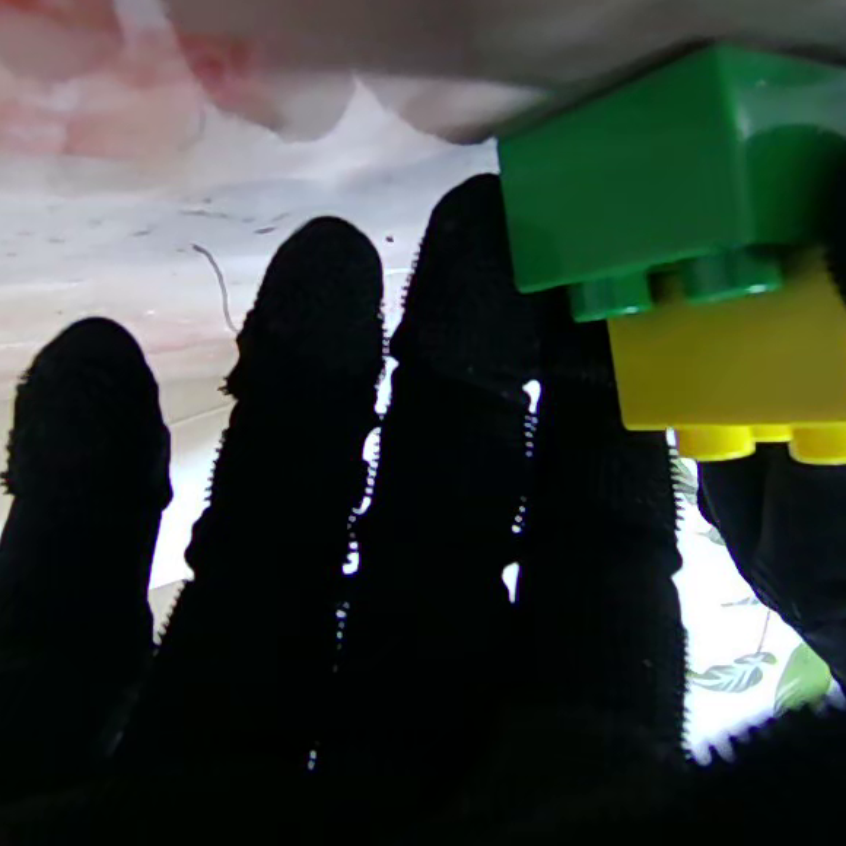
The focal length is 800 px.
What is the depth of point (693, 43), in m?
0.077
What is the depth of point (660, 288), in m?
0.091
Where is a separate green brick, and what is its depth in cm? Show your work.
Pixel: (660, 180)
Edges: (679, 59), (717, 301)
Size in pixels = sqrt((717 - 679)^2 + (301 - 59)^2) = 245 px
Actual size: about 2.4 cm
Depth = focal length * actual size / size in pixels = 800 * 2.4 / 245 = 7.8 cm
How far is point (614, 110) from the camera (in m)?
0.085
